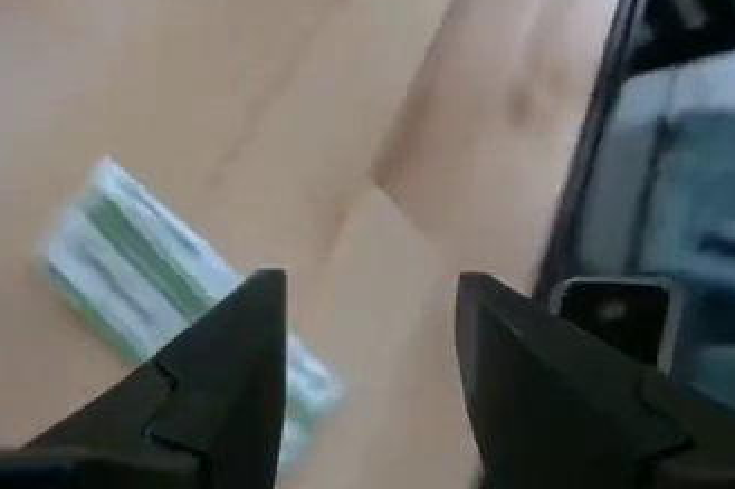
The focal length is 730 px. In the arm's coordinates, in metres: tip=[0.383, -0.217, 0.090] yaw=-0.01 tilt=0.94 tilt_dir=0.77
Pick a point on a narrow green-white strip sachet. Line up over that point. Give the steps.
Narrow green-white strip sachet: pixel (137, 269)
Going straight down, the gripper lands at: (105, 329)
Offset right in the image ≈ 0.007 m
Offset up in the image ≈ 0.014 m
Image right, in the arm's axes = (cos(yaw), sin(yaw)) = (cos(-0.01), sin(-0.01)) = (1.000, -0.010)
Image up, in the arm's axes = (-sin(yaw), cos(yaw)) = (0.010, 1.000)
Move = offset right × image right + offset up × image up = 0.007 × (1.000, -0.010) + 0.014 × (0.010, 1.000) = (0.007, 0.014) m
Goal = tip + move = (0.383, -0.217) + (0.007, 0.014) = (0.390, -0.203) m
Distance to move = √(0.007² + 0.014²) = 0.016 m
Lined up before the move (within 0.02 m)? 0.016 < 0.02, so yes
